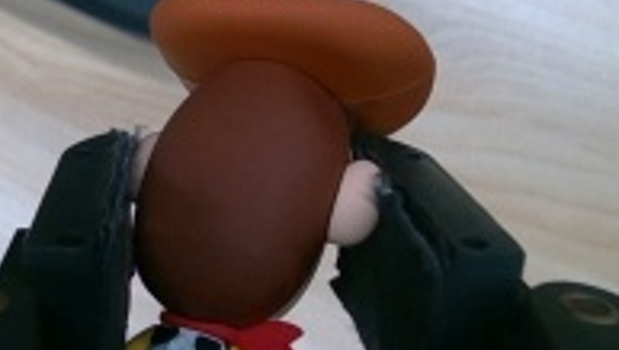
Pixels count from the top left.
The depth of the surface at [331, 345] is 33 centimetres.
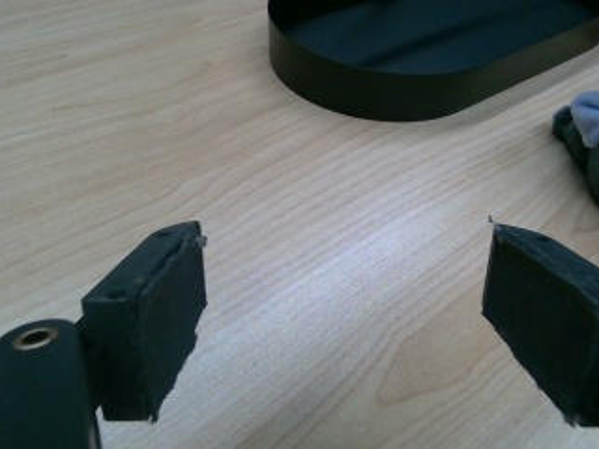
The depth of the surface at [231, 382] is 14 centimetres.
